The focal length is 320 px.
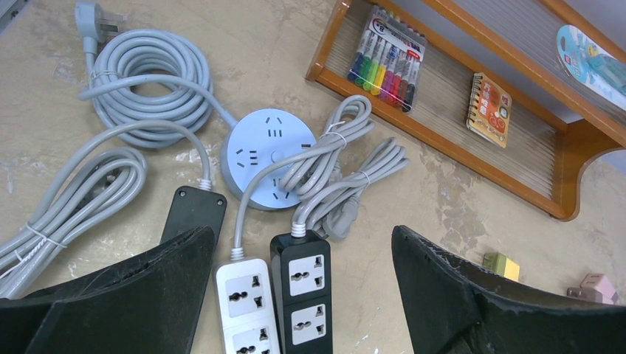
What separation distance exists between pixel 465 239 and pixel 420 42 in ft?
0.973

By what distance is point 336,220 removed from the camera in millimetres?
347

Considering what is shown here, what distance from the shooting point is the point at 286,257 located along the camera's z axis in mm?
275

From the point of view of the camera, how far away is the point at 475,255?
459 millimetres

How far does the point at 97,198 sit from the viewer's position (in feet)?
0.864

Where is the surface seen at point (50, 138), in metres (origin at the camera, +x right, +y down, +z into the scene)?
(-0.251, -0.039, 0.294)

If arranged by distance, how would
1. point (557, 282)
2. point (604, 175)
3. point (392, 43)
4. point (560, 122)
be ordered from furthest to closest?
point (604, 175)
point (560, 122)
point (557, 282)
point (392, 43)

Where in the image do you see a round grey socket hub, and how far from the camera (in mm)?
(269, 154), 334 mm

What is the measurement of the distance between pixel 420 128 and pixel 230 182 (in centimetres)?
27.0

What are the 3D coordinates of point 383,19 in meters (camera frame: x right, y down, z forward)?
(0.093, -0.227, 0.446)

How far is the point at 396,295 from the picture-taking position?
396mm

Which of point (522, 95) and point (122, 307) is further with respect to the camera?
point (522, 95)

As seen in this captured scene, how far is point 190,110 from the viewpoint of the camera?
1.007 feet

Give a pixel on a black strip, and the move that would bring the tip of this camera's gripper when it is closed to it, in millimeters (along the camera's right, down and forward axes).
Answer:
(306, 290), offset (-2, 75, 139)

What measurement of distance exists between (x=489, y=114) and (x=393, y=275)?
299 mm

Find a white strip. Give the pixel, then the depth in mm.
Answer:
[244,306], 293 mm

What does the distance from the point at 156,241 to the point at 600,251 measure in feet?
2.395

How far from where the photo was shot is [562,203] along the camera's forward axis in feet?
1.736

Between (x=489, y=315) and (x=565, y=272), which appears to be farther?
(x=565, y=272)

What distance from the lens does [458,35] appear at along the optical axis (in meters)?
0.491
